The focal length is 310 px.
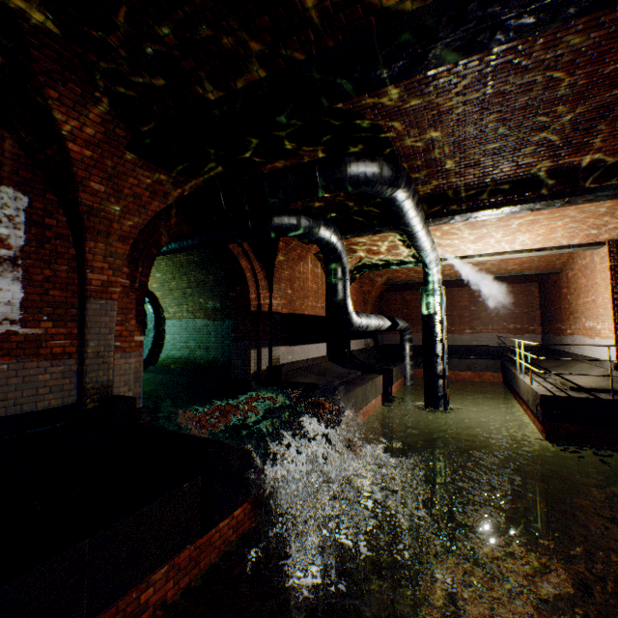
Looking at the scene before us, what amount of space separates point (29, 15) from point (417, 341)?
21.6m

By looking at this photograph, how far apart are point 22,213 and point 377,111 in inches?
193

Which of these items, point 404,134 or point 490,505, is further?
point 490,505

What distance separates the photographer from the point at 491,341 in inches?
762

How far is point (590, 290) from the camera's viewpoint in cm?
1088

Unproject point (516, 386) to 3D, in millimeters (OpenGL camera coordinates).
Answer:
(8033, -3015, -11984)

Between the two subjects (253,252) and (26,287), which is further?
(253,252)

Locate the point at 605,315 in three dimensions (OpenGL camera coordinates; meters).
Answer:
(9.40, -0.20, -9.78)

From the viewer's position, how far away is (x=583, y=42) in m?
3.09

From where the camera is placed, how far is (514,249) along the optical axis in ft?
34.9

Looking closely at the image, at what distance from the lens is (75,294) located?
184 inches

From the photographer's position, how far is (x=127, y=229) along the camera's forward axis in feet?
16.5

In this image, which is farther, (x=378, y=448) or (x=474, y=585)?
(x=378, y=448)

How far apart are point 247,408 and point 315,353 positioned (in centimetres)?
490

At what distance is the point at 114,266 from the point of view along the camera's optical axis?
16.3 ft

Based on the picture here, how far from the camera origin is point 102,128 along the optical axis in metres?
3.99

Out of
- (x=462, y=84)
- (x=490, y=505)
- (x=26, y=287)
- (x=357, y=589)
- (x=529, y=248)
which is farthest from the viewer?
(x=490, y=505)

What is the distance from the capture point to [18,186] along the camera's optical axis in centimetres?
412

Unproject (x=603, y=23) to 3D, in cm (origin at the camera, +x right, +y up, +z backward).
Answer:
(272, 264, -285)

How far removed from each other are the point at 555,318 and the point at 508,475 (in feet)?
25.6

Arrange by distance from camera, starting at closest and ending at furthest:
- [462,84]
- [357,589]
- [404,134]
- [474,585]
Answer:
[462,84] < [404,134] < [357,589] < [474,585]

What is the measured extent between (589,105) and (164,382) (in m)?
11.6

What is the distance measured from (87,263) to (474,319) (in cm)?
2068
